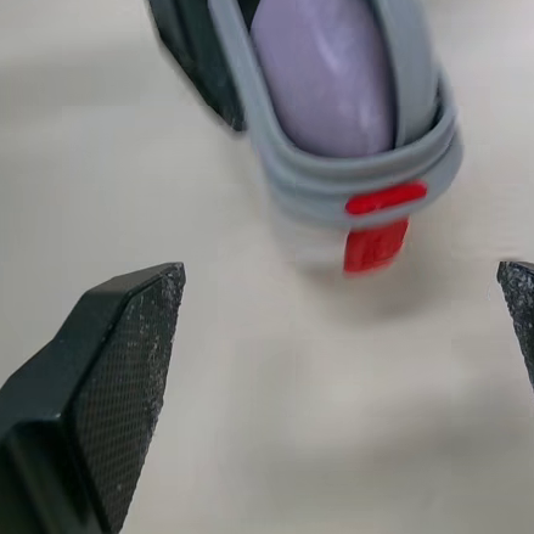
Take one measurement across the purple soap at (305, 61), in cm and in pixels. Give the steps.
True size ≈ 2.8 cm
Edge pixels: (264, 75), (382, 37)
Size in the image = √((382 - 264)² + (75 - 37)²) = 124 px
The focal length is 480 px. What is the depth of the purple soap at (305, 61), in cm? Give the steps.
Distance = focal length × true size / size in the image = 480 × 2.8 / 124 = 10.8 cm
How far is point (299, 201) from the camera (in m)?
0.11
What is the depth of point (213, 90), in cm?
13.0
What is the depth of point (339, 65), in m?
0.10
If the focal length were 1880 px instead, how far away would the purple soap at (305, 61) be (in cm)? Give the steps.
Distance = focal length × true size / size in the image = 1880 × 2.8 / 124 = 42.5 cm
